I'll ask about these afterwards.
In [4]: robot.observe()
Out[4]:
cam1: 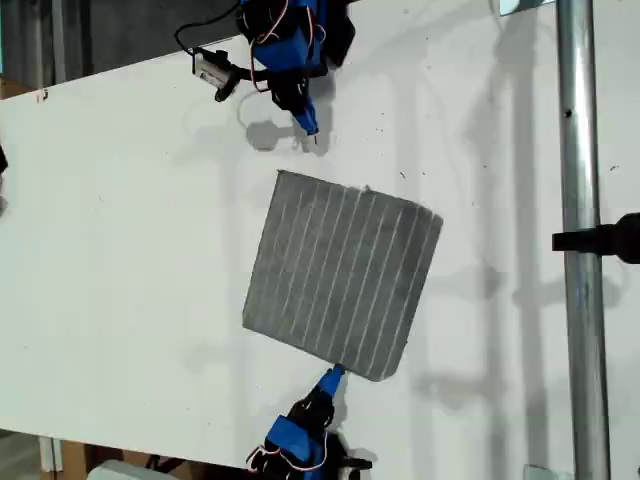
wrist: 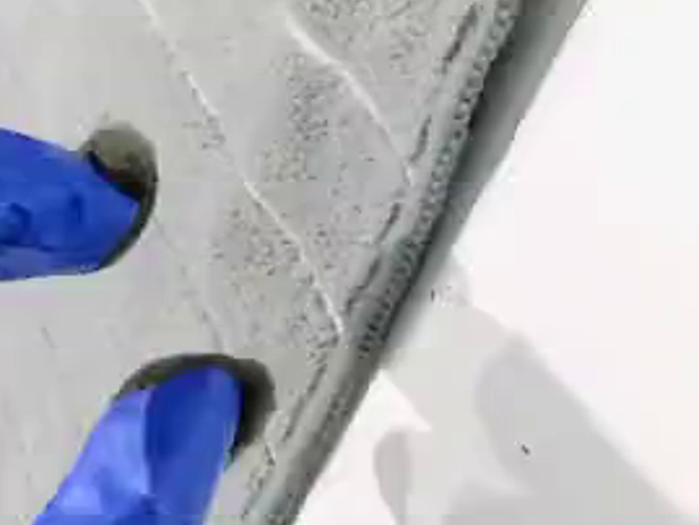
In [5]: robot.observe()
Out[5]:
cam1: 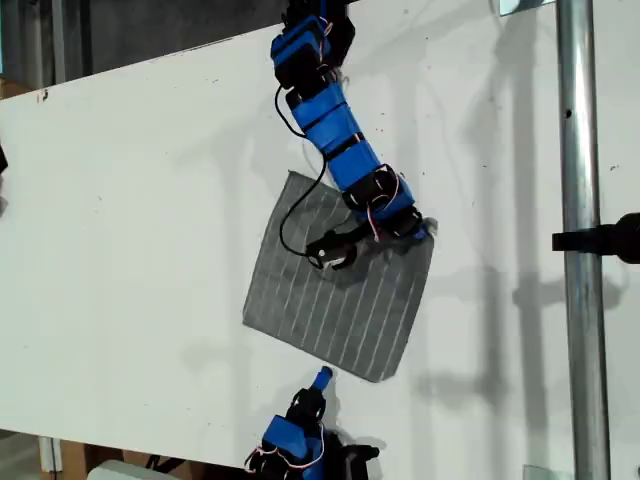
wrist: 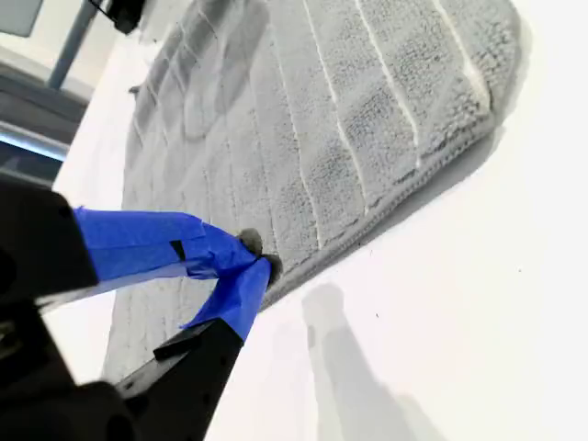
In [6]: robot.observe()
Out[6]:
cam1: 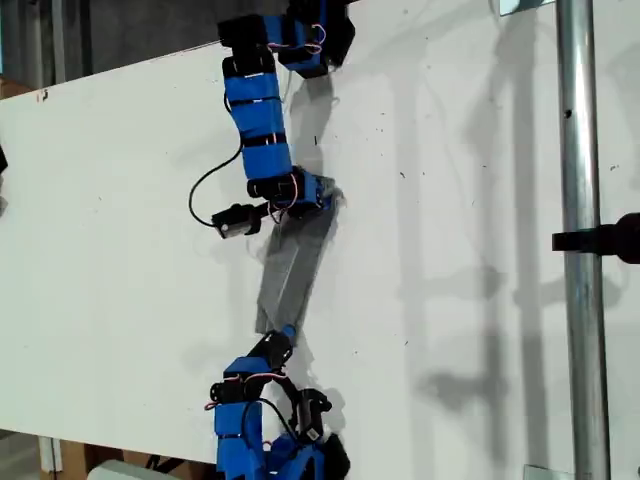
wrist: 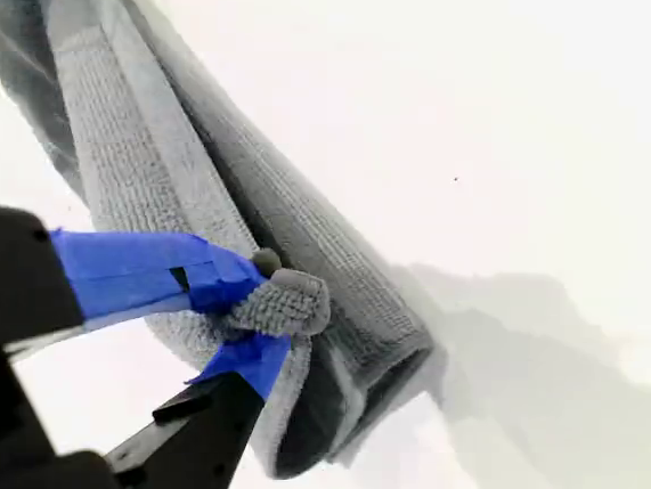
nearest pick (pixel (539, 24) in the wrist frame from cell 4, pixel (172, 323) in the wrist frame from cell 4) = pixel (539, 24) in the wrist frame from cell 4
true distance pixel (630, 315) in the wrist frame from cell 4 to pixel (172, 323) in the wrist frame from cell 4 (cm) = 10.4
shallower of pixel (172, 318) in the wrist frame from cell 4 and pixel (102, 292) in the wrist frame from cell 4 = pixel (172, 318) in the wrist frame from cell 4
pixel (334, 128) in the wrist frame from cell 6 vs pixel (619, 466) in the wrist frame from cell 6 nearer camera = pixel (619, 466) in the wrist frame from cell 6
